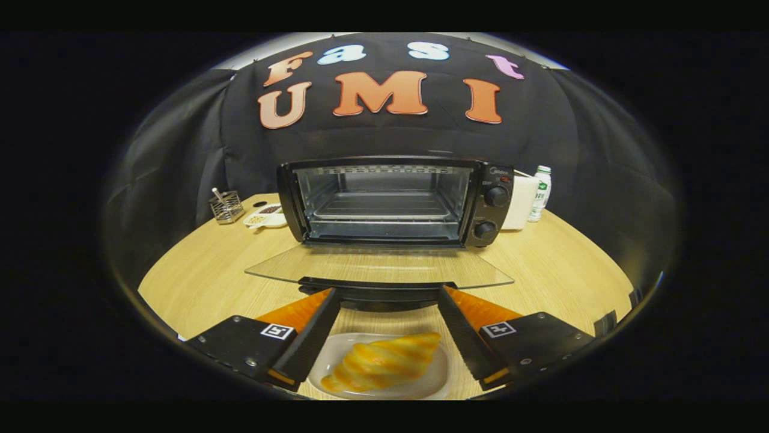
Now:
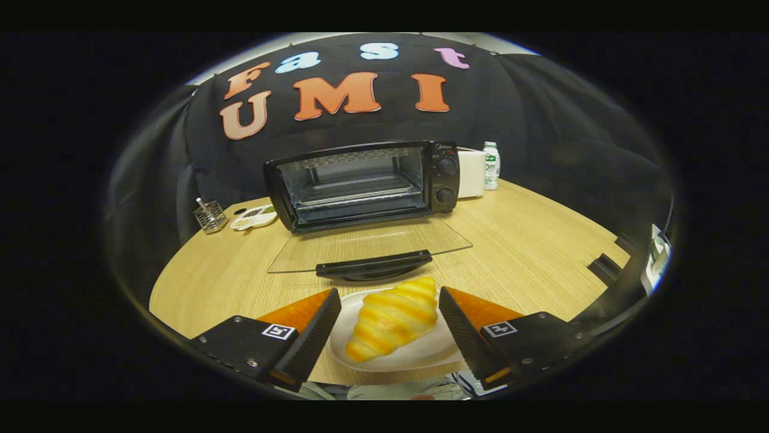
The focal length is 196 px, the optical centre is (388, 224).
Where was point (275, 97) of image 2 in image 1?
[315, 88]
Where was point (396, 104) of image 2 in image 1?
[444, 109]
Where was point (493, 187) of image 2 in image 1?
[536, 218]
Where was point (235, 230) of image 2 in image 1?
[247, 227]
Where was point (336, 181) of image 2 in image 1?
[363, 190]
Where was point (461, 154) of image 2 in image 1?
[516, 181]
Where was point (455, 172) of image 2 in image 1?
[505, 205]
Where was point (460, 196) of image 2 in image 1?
[501, 230]
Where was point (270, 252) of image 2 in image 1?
[274, 260]
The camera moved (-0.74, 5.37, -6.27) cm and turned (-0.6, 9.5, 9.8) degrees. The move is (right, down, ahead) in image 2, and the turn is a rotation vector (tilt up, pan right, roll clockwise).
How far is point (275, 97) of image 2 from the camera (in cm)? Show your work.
Match in image 1: (315, 88)
Lens distortion: too large to triangulate
Depth by eye ≈ 55.9 cm
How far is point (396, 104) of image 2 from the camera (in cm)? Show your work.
Match in image 1: (444, 109)
Lens distortion: too large to triangulate
Depth by eye ≈ 69.2 cm
